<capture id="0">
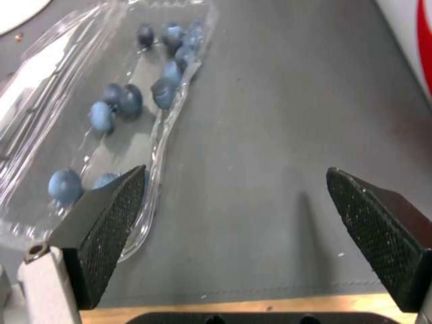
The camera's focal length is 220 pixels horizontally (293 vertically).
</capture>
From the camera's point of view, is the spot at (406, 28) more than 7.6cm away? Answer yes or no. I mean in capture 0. yes
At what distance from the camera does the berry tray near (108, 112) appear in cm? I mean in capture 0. 17.8cm
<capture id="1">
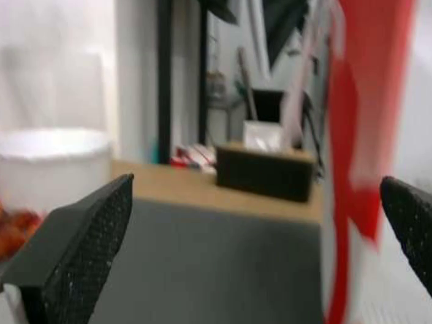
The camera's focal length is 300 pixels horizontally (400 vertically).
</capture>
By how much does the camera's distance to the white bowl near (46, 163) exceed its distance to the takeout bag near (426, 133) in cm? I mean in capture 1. 34.7cm
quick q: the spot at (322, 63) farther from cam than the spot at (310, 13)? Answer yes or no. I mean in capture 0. no
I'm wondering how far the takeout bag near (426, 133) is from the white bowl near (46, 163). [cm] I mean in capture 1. 52.3cm
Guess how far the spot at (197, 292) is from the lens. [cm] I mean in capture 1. 37.1cm
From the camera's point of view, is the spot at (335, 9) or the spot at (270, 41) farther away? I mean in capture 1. the spot at (270, 41)
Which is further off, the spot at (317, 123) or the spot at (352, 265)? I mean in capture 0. the spot at (317, 123)
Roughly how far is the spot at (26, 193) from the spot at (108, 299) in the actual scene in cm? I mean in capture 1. 26.0cm
